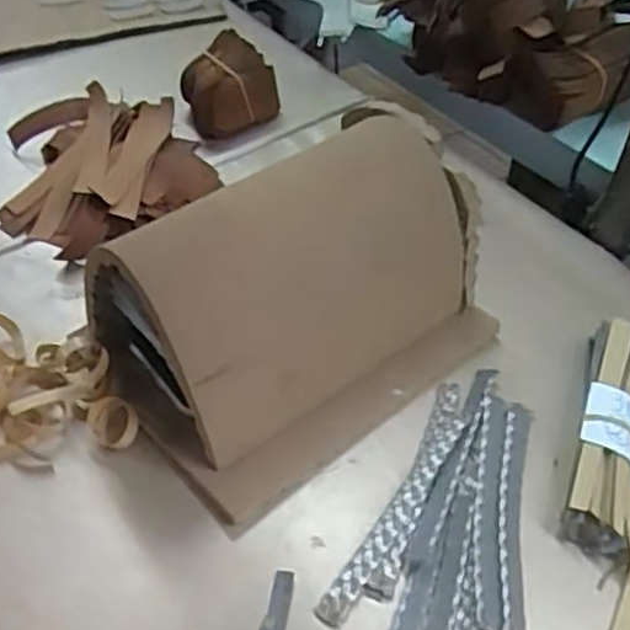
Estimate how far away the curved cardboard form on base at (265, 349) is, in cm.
43.9
